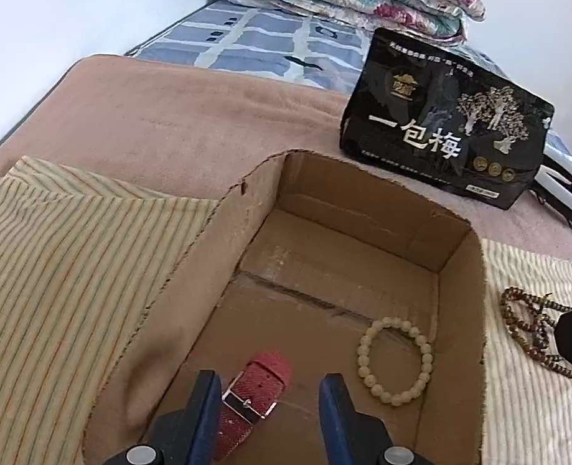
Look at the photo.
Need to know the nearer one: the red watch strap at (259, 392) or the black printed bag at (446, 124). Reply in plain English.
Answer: Comparing the red watch strap at (259, 392) and the black printed bag at (446, 124), the smaller distance from the camera belongs to the red watch strap.
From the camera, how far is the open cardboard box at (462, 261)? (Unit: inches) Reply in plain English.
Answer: In this image, the depth of the open cardboard box at (462, 261) is roughly 10.7 in.
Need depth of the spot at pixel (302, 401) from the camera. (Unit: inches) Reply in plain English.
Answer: The estimated depth of the spot at pixel (302, 401) from the camera is 8.4 in.
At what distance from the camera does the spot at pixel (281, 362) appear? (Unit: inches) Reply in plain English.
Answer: The spot at pixel (281, 362) appears at a camera distance of 6.4 in.
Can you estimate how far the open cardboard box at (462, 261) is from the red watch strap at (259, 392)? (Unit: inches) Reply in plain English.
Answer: distance from the red watch strap at (259, 392) to the open cardboard box at (462, 261) is roughly 7.7 in
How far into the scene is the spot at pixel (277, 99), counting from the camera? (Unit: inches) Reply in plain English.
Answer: The distance from the camera to the spot at pixel (277, 99) is 19.3 in.
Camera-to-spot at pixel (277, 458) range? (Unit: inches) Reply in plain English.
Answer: The picture puts the spot at pixel (277, 458) at a depth of 7.3 in.
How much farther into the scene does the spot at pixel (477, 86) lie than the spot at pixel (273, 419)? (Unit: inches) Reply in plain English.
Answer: Along the optical axis, the spot at pixel (477, 86) is offset behind the spot at pixel (273, 419) by 6.3 in.
